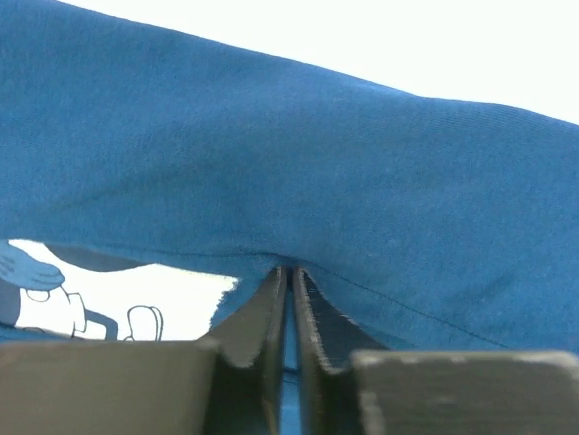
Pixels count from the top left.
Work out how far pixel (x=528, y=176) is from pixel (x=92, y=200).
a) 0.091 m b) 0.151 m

b

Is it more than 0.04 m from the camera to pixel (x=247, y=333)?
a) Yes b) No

a

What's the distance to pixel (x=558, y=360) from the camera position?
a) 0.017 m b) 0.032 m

b

